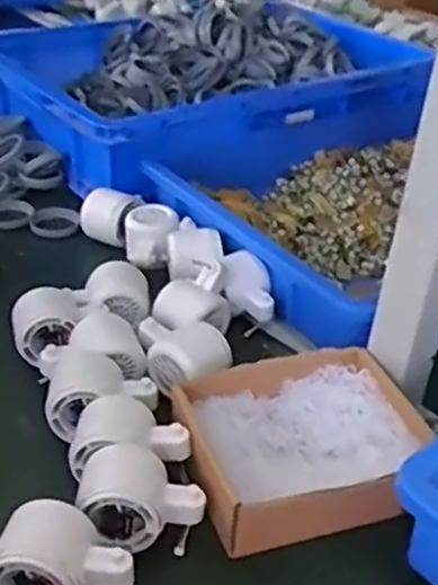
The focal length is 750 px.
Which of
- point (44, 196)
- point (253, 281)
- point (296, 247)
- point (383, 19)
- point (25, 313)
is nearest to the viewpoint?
point (25, 313)

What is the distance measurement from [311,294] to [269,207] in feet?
0.83

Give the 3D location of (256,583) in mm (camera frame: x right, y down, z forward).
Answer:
(25, 191, 488)

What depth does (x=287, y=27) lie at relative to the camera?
1147mm

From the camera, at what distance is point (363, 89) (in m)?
1.05

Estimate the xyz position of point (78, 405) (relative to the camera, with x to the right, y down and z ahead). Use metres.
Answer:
(-0.105, 0.084, 0.558)

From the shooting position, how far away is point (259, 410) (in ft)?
1.96

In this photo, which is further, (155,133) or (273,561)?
(155,133)

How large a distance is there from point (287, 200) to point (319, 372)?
1.214 feet

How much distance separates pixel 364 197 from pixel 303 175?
96mm

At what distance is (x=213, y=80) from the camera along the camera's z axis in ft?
3.47

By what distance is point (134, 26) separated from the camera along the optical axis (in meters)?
1.16

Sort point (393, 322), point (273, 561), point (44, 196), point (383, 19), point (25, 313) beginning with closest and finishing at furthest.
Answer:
point (273, 561), point (393, 322), point (25, 313), point (44, 196), point (383, 19)

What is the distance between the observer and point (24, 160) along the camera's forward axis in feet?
3.06

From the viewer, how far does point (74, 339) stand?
24.50 inches

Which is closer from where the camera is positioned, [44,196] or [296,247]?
[296,247]

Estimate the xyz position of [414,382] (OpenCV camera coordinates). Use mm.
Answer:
(157, 73, 607)

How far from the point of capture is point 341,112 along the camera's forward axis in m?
1.05

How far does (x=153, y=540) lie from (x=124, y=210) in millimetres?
416

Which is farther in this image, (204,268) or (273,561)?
(204,268)

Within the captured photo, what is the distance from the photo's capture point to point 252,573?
0.49 meters

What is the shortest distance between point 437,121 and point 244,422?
25.8 cm

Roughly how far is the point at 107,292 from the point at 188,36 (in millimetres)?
591
